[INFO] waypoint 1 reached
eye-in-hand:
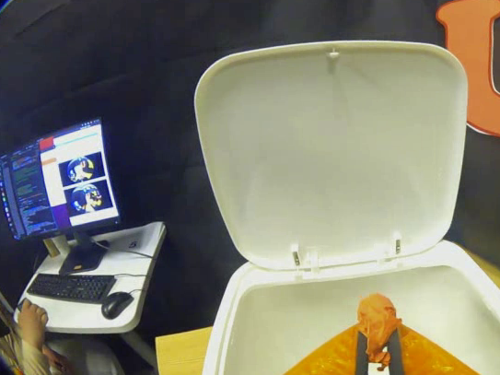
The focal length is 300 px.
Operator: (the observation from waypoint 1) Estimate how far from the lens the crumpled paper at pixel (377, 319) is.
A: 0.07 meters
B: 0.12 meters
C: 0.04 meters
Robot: B
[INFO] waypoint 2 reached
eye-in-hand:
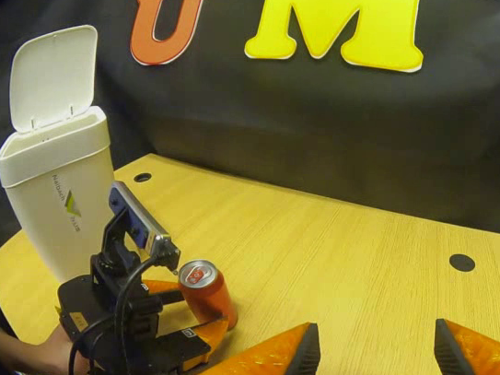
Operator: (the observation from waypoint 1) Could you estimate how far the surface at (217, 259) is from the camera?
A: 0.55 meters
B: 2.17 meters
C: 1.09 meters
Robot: C
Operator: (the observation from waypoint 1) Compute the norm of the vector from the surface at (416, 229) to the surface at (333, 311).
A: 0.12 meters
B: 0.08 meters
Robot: A
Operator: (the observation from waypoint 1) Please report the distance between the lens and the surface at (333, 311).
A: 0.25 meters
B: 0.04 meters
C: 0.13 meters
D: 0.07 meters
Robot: A
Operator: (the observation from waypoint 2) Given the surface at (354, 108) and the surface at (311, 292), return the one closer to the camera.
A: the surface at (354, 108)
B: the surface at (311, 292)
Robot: B
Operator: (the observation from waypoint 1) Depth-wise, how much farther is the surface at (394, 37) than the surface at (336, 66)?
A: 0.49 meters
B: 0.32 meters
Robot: B
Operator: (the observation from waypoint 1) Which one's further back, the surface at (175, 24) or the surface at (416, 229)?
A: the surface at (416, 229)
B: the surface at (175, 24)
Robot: B
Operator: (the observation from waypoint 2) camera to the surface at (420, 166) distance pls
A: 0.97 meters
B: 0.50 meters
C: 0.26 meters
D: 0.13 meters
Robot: B
